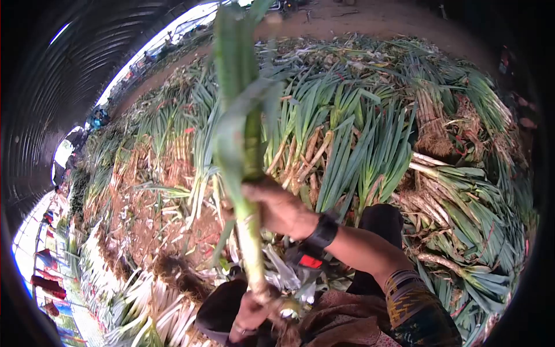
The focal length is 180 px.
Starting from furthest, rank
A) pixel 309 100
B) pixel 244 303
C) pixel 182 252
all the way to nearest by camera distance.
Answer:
1. pixel 182 252
2. pixel 309 100
3. pixel 244 303

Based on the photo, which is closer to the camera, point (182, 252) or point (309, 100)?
point (309, 100)

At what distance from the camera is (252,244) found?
0.237 metres

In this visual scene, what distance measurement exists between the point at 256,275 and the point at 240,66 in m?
0.308

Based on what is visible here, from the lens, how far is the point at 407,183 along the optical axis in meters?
0.663

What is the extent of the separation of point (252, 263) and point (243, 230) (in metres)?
0.061

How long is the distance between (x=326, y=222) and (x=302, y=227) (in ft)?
0.123

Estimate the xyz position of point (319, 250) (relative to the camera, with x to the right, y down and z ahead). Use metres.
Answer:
(0.073, 0.129, 0.254)

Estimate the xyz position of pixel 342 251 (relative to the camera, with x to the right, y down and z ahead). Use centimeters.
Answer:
(11.0, 13.3, 24.9)

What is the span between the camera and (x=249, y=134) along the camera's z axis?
0.229m

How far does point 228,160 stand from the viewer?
200 mm

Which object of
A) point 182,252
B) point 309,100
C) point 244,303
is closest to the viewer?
point 244,303

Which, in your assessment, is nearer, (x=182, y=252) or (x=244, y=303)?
(x=244, y=303)

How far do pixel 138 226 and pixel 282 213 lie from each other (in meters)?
1.771

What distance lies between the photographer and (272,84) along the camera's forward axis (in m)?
0.201

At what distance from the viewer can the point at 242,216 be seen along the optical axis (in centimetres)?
22.8

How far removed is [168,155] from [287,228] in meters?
1.492

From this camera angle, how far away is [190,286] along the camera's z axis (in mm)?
814

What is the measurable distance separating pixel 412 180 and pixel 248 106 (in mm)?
848

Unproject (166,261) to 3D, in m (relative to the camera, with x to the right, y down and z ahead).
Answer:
(-0.764, 0.654, 0.968)

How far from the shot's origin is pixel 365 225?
0.396 meters

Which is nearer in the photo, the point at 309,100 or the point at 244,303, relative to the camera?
the point at 244,303

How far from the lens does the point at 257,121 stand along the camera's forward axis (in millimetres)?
230
